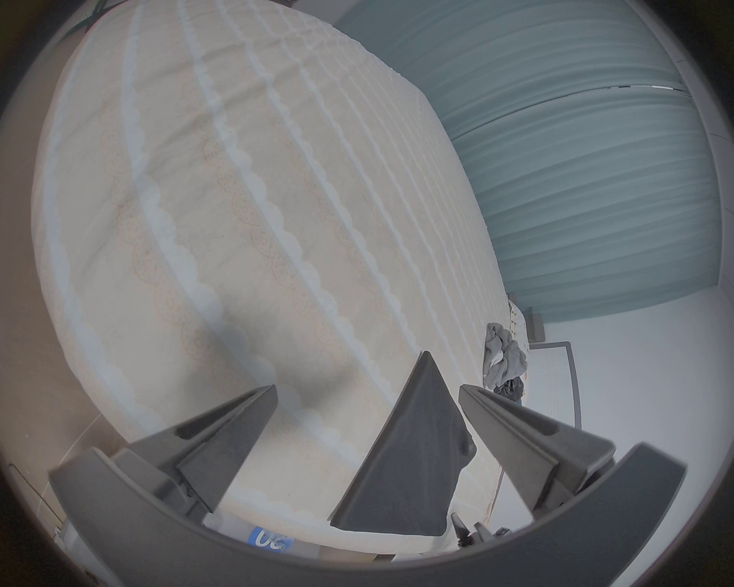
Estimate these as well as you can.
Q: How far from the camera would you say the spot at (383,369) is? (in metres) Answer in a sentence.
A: The range from the camera to the spot at (383,369) is 0.206 m.
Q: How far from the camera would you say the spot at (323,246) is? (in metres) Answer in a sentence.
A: The range from the camera to the spot at (323,246) is 0.175 m.
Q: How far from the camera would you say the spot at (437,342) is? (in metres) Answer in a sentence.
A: The range from the camera to the spot at (437,342) is 0.306 m.
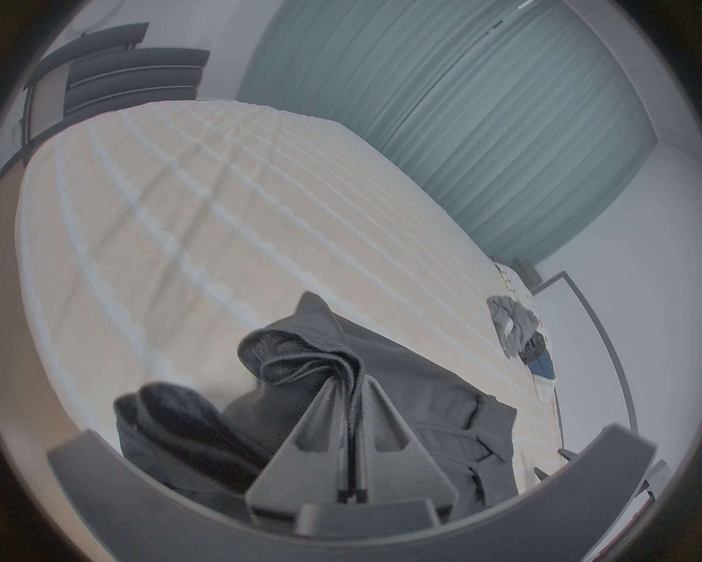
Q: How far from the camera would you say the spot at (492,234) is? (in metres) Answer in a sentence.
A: The range from the camera to the spot at (492,234) is 1.332 m.
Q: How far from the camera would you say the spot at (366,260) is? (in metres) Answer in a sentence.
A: The range from the camera to the spot at (366,260) is 0.295 m.
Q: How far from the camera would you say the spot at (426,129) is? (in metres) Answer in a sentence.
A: The range from the camera to the spot at (426,129) is 1.075 m.
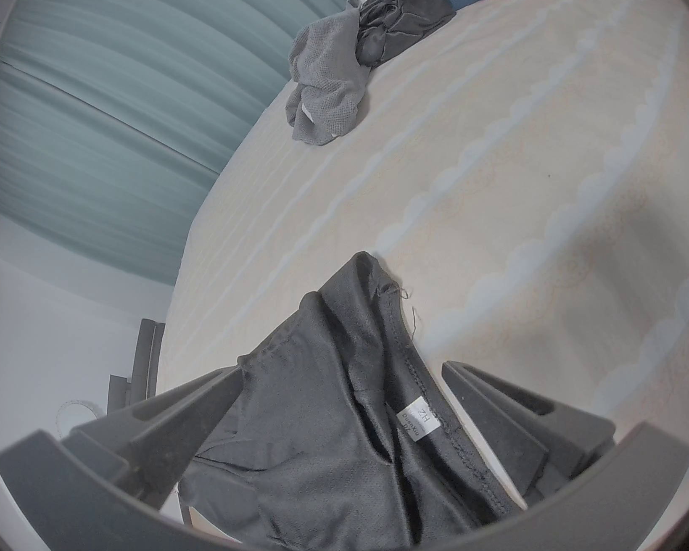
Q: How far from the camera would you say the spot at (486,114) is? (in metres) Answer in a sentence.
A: The range from the camera to the spot at (486,114) is 0.122 m.
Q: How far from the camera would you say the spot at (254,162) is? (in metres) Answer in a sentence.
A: The range from the camera to the spot at (254,162) is 0.533 m.
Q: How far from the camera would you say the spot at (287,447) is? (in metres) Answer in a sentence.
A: The range from the camera to the spot at (287,447) is 0.146 m.
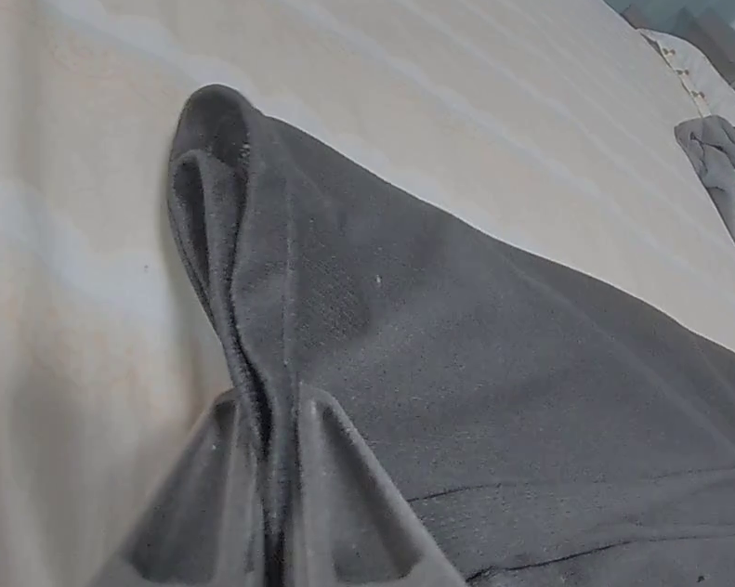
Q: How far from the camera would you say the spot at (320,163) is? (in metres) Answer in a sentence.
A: The range from the camera to the spot at (320,163) is 0.135 m.
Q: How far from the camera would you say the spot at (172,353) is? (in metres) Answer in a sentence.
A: The range from the camera to the spot at (172,353) is 0.098 m.
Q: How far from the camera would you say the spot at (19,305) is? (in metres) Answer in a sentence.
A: The range from the camera to the spot at (19,305) is 0.079 m.
